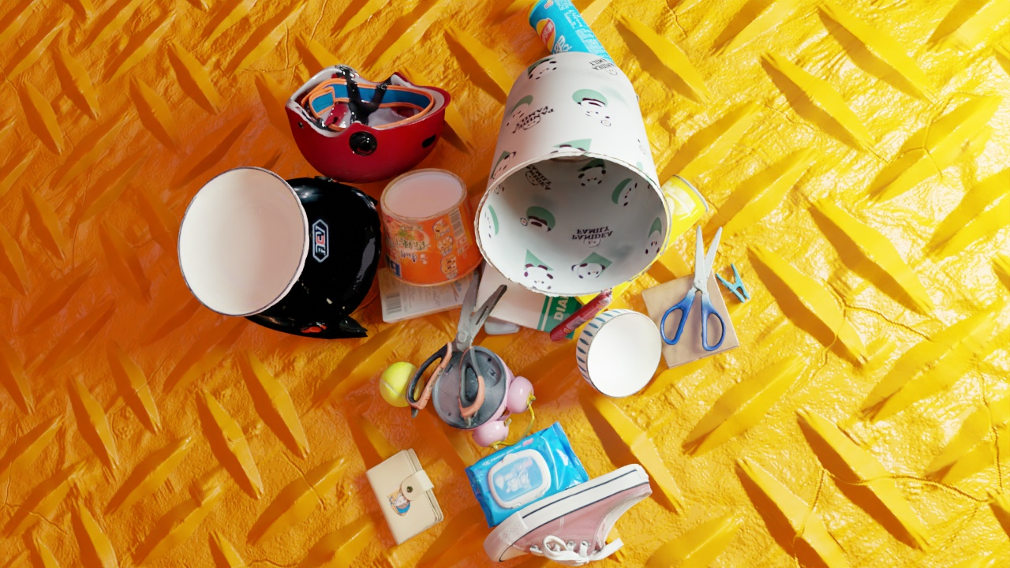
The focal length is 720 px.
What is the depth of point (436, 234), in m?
0.98
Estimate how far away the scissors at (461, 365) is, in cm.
100.5
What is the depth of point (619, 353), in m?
0.93
